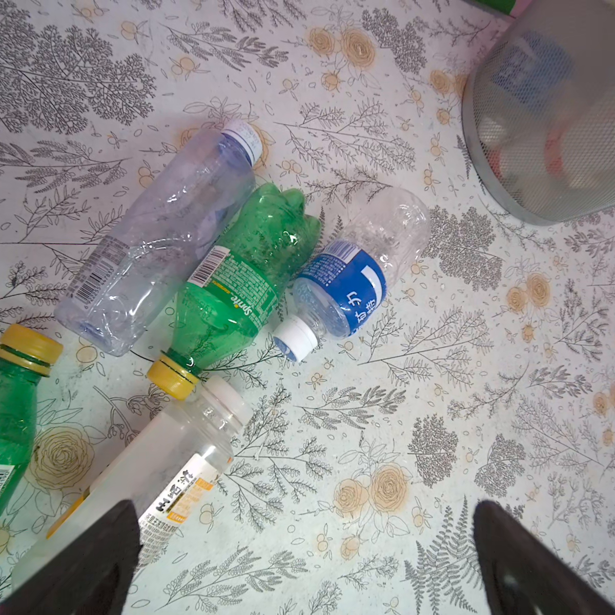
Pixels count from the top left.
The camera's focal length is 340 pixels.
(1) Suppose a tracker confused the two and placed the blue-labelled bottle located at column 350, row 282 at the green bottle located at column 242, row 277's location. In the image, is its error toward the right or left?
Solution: Left
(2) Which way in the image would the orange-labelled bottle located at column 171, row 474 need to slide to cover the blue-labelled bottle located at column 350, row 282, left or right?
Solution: Right
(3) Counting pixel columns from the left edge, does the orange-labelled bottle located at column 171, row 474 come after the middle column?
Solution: No
